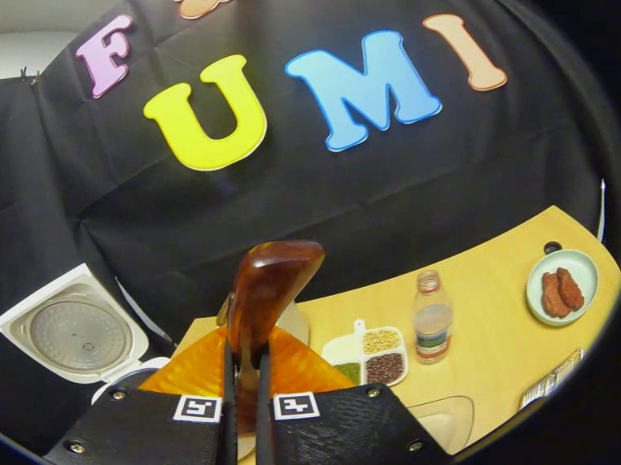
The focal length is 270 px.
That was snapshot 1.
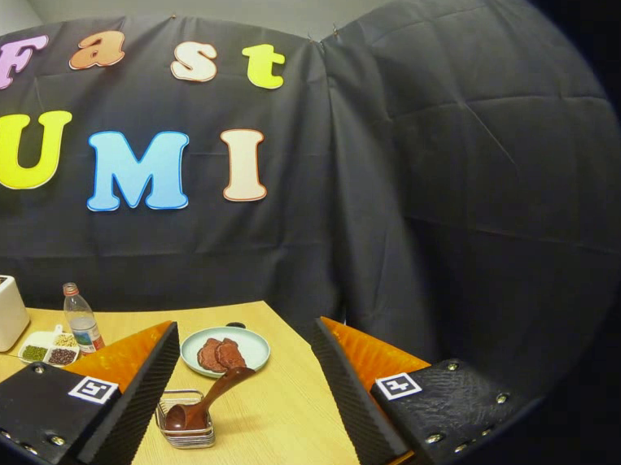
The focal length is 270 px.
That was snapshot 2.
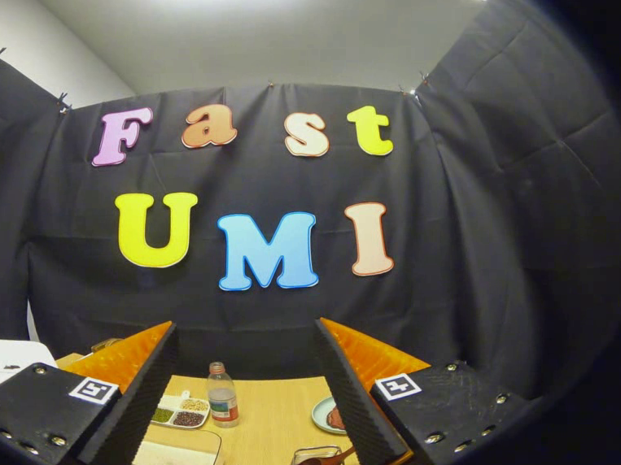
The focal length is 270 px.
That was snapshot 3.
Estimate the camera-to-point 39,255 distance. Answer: Depth: 0.662 m.
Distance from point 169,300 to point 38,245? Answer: Best guess: 0.700 m.
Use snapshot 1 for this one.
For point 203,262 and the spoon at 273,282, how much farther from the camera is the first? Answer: 0.706 m more distance.
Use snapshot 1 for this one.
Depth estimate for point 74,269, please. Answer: It's 0.286 m away.
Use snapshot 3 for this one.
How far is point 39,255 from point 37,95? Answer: Around 1.047 m, point to point.
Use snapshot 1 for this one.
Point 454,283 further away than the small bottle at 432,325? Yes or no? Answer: Yes
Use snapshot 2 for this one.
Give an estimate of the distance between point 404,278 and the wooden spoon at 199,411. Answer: Estimated: 0.738 m.
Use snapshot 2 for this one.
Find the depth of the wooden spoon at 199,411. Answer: Roughly 0.241 m from the viewpoint.
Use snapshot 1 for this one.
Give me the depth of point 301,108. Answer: Its depth is about 0.584 m.
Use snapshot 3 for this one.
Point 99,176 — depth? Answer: About 0.799 m.
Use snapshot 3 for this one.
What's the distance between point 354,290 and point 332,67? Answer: Straight line: 2.420 m.
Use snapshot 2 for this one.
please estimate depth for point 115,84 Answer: The camera is 0.586 m from point 115,84.
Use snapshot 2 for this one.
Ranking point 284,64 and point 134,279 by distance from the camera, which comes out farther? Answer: Point 284,64 is further.
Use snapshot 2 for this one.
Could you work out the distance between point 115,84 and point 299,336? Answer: Close to 1.108 m.
